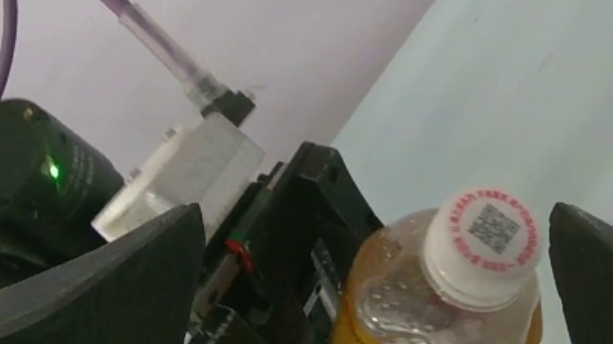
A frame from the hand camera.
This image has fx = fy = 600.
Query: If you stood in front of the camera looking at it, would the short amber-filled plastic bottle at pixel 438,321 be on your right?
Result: no
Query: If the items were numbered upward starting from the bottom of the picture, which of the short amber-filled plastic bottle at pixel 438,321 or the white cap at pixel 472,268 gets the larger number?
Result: the white cap
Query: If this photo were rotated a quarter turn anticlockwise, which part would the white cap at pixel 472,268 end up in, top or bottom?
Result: top
